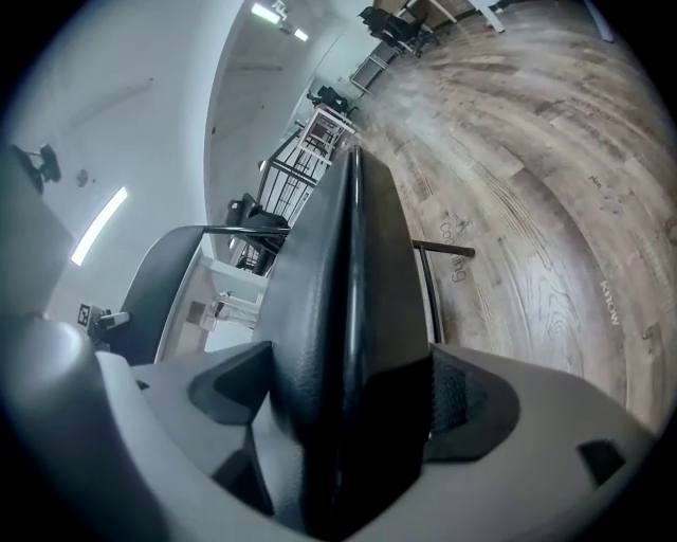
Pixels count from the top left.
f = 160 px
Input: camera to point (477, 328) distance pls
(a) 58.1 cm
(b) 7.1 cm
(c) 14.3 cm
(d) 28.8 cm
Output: d
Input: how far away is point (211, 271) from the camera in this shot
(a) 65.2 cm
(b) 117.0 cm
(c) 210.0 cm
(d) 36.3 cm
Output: a
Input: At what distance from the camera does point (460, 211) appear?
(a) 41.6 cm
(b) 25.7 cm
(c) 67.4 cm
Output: a
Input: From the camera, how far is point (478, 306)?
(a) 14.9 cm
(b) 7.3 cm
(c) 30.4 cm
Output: c
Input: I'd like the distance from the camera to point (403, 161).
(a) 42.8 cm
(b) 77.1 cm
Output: b
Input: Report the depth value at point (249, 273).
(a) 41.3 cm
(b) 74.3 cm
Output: b
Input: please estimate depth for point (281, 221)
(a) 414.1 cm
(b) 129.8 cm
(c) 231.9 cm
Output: b
